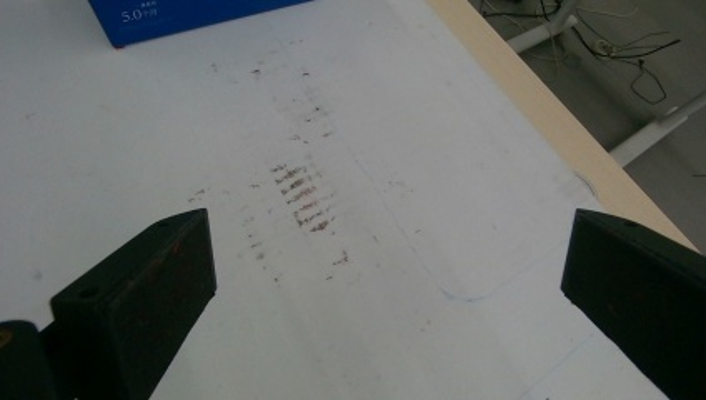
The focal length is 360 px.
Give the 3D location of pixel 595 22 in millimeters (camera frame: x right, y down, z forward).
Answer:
(1143, -833, 1691)

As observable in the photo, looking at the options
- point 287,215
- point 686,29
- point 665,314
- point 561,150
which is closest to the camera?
point 665,314

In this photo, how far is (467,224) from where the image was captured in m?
0.330

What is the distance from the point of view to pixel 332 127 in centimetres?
35.3

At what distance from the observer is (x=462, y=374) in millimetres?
272

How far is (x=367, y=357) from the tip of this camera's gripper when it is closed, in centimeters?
18.9

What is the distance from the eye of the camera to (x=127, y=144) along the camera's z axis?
31.2cm

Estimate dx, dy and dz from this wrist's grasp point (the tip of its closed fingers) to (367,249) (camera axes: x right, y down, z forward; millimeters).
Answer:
(3, 35, 191)

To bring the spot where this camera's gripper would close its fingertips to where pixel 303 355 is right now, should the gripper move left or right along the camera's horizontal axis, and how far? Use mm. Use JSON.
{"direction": "left", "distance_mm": 44}

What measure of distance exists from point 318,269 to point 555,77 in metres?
1.573

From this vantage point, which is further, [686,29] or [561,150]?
[686,29]

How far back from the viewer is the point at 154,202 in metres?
0.293

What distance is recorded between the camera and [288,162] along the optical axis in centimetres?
32.9

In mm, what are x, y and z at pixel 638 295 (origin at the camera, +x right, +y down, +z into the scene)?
(58, 20, 73)

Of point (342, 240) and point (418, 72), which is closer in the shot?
point (342, 240)

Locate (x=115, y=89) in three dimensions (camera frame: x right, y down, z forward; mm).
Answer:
(-220, -103, 335)

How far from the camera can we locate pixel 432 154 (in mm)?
358

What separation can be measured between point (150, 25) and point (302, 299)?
30.4 cm

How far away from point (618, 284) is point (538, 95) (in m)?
0.413

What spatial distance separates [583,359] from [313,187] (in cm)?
26.5

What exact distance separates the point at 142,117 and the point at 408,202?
9.97 inches

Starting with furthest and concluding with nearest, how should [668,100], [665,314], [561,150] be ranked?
[668,100] > [561,150] > [665,314]

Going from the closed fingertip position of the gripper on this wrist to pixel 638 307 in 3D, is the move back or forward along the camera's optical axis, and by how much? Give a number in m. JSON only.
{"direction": "back", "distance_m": 0.039}

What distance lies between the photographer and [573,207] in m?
0.357

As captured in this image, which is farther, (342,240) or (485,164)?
(485,164)

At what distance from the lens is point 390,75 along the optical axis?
0.397 meters

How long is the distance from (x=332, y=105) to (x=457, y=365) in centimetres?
25.9
